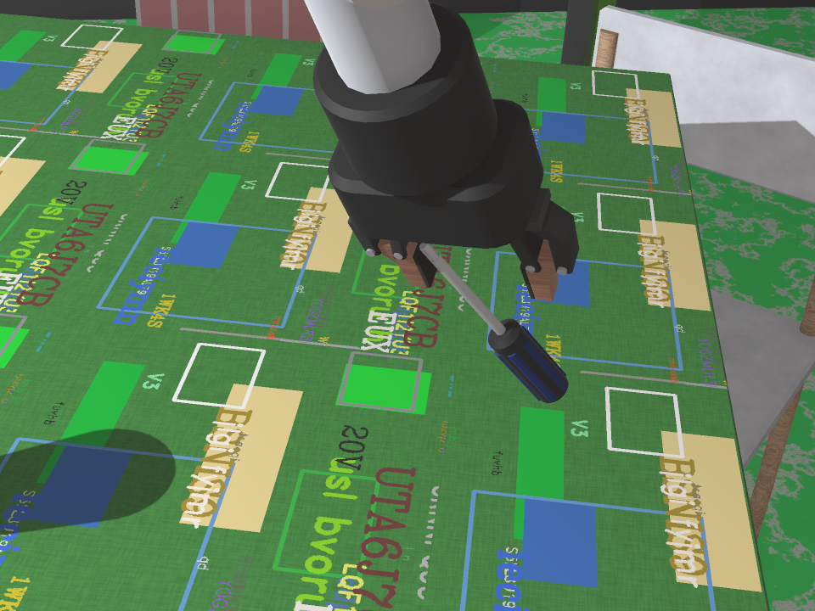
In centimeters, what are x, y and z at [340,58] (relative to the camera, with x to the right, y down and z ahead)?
(-2.5, -9.2, 44.0)

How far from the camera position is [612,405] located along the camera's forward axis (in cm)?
87.0

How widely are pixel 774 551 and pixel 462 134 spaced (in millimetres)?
1706

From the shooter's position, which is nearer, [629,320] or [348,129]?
[348,129]

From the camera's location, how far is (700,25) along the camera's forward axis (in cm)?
410.3

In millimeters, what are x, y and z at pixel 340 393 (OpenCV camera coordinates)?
(-50, 65, 866)

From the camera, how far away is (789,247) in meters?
2.844

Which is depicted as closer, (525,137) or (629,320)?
(525,137)

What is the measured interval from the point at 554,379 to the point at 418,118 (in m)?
0.239

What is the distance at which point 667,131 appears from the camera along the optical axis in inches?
50.10

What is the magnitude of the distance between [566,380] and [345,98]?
0.855 ft

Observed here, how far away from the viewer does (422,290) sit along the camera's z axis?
98.6cm

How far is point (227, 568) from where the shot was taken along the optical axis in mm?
717

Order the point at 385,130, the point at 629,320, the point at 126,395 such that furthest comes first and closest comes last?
1. the point at 629,320
2. the point at 126,395
3. the point at 385,130

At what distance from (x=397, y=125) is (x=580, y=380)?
1.587 ft

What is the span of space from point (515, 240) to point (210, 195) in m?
0.627

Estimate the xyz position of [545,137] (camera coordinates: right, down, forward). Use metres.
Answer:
(0.146, -0.178, 1.247)

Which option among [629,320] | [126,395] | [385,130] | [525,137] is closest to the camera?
[385,130]

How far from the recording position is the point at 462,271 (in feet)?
3.331

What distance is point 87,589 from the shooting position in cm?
69.8

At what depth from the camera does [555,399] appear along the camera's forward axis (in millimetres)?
650

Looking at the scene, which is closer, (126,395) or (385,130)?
(385,130)

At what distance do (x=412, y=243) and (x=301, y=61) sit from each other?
864 mm
